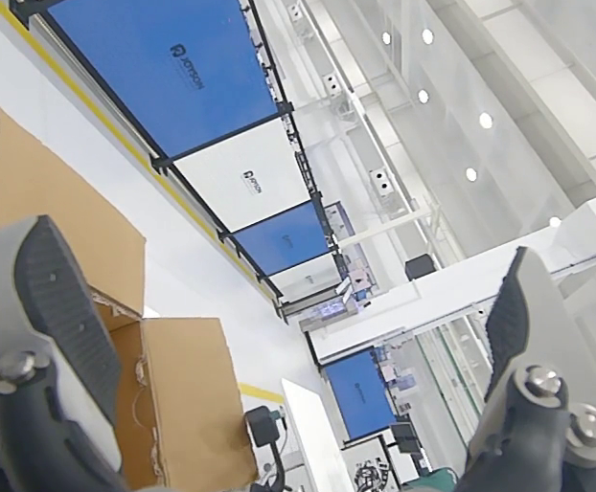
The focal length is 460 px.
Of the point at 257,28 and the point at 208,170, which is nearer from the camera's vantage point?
the point at 257,28

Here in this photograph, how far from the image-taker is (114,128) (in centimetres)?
295.8

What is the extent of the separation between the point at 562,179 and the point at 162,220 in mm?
4982

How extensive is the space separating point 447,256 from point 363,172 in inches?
77.37

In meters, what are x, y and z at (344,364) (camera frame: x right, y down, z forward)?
(0.683, 1.718, 6.742)

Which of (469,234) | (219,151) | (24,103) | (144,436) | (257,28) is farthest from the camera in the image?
(469,234)

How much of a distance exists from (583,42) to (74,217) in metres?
6.557

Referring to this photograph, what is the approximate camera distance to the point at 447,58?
22.763ft

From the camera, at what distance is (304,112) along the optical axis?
7393 mm

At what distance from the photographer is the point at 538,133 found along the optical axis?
5.914 meters

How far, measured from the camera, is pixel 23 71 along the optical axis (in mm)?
2090

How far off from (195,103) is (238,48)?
506mm

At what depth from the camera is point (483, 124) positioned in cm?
670.6

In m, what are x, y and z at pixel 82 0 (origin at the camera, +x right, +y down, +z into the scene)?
(-1.129, -1.291, 2.286)

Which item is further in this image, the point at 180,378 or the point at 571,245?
the point at 571,245

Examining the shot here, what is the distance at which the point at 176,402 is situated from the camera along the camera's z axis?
585 mm

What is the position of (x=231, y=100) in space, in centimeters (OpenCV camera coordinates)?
(-47.2, -104.8, 323.0)

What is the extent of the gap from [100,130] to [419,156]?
236.43 inches

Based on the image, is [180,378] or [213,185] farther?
[213,185]

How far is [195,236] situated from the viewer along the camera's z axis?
3898 millimetres

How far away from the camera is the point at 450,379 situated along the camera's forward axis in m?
7.139

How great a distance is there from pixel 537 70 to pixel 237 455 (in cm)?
634.9

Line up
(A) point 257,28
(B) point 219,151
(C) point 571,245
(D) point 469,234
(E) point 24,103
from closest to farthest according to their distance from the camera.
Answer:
(E) point 24,103
(A) point 257,28
(B) point 219,151
(C) point 571,245
(D) point 469,234
